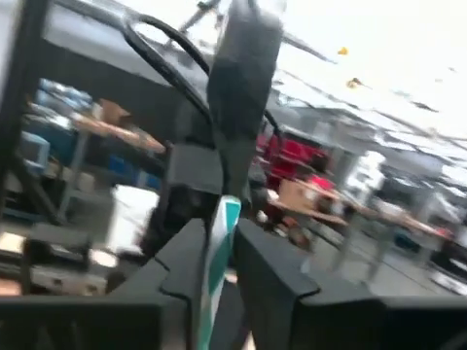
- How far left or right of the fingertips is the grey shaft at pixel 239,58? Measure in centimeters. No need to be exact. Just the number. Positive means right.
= 1
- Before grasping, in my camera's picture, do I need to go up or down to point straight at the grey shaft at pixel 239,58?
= up
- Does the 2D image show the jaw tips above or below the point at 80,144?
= below
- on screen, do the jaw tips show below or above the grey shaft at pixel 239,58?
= below
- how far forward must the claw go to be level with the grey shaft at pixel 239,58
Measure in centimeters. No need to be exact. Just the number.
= 3
